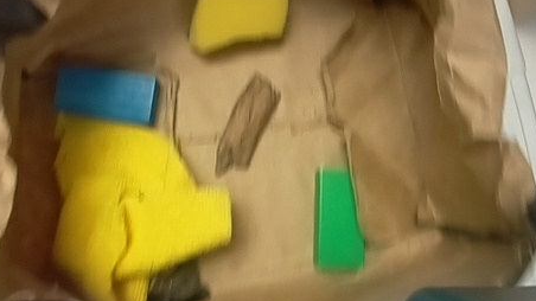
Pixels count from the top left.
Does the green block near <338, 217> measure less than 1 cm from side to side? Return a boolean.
False
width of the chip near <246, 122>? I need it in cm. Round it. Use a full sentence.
The estimated width of the chip near <246, 122> is 2 cm.
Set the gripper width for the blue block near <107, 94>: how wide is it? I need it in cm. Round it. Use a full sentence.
The blue block near <107, 94> measures 3 cm across.
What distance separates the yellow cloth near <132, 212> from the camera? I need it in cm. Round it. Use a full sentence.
In camera coordinates, the yellow cloth near <132, 212> has a depth of 22 cm.
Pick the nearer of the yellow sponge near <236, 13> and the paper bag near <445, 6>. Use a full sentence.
Between the yellow sponge near <236, 13> and the paper bag near <445, 6>, the one closer to the camera is the paper bag.
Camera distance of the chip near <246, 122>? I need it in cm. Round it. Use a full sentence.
The chip near <246, 122> sits 25 cm from the camera.
